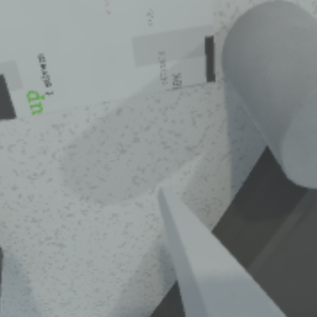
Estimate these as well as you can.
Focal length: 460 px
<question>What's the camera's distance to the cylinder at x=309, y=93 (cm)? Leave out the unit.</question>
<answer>12.3</answer>
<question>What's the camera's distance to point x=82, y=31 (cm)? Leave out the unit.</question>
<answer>15.5</answer>
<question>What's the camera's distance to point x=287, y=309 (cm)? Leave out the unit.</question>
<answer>30.8</answer>
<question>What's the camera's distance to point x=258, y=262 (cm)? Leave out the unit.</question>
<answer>20.1</answer>
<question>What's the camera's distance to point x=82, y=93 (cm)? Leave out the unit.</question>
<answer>17.1</answer>
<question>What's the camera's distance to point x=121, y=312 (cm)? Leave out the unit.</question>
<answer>27.4</answer>
